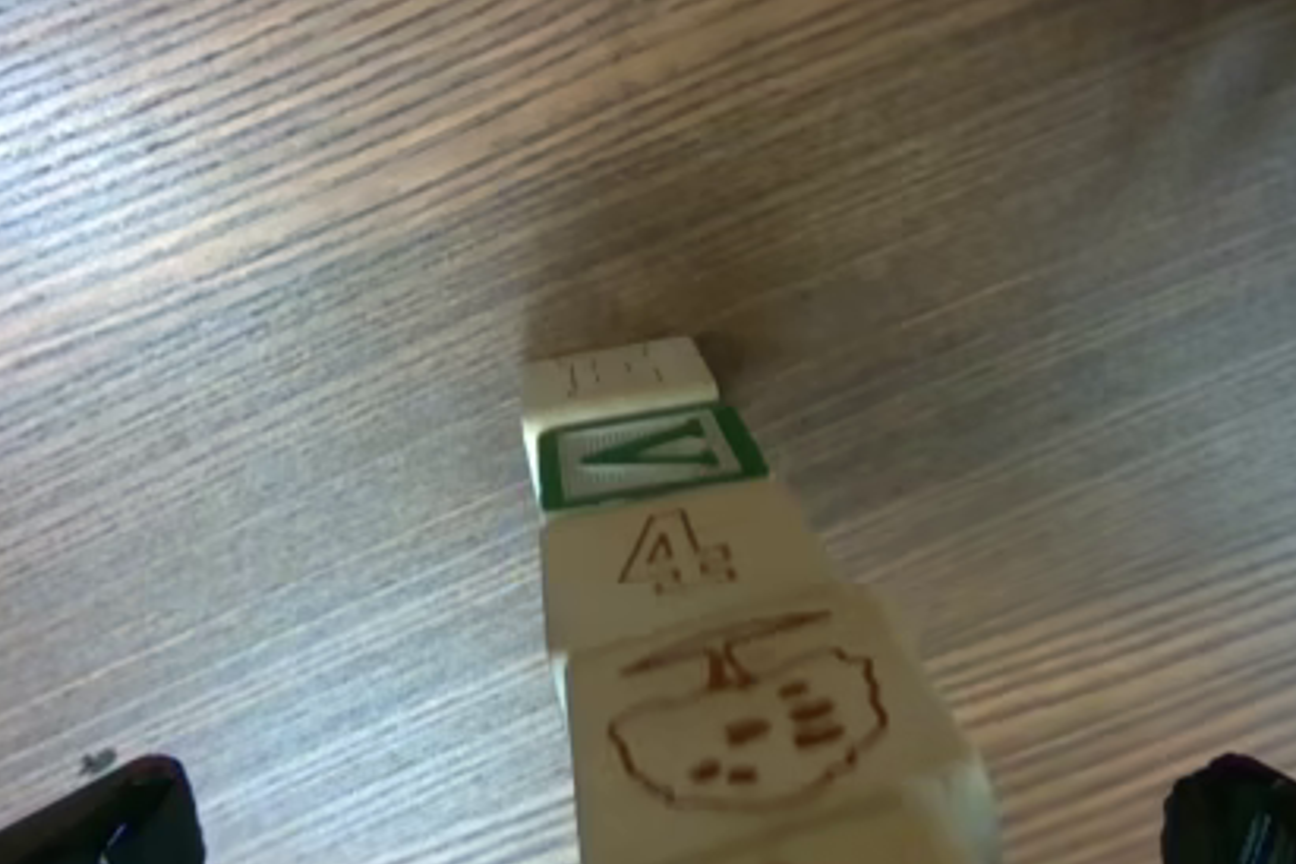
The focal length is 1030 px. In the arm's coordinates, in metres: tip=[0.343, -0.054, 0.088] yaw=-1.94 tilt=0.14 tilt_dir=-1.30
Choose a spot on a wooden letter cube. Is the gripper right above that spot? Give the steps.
Wooden letter cube: pixel (752, 717)
Going straight down, the gripper lands at: (634, 432)
Error right in the image ≈ 0.004 m
Error up in the image ≈ 0.014 m (as if seen from straight overhead; perspective puts the point's pixel below the landing spot)
Image right, in the arm's axes = (cos(yaw), sin(yaw)) = (cos(-1.94), sin(-1.94)) = (-0.361, -0.933)
Image up, in the arm's axes = (-sin(yaw), cos(yaw)) = (0.933, -0.361)
Move = error right · image right + error up · image up = 0.004 · (-0.361, -0.933) + 0.014 · (0.933, -0.361) = (0.012, -0.009) m
Goal = tip + move = (0.343, -0.054) + (0.012, -0.009) = (0.355, -0.063) m
Length of the move = √(0.012² + (-0.009)²) = 0.015 m
Lined up (within 0.02 m)? 0.015 < 0.02, so yes
